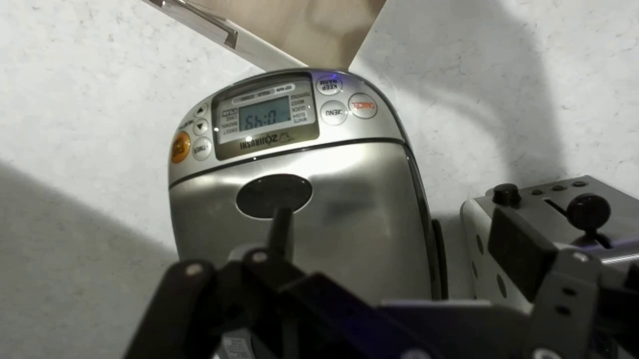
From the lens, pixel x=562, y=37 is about 40 cm away.
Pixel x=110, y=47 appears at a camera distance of 45 cm.
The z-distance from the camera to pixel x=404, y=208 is 28 cm.
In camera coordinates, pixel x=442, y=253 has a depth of 35 cm.
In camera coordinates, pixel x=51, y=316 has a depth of 58 cm.
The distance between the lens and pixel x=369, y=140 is 27 cm.
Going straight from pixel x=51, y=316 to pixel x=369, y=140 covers 61 cm.
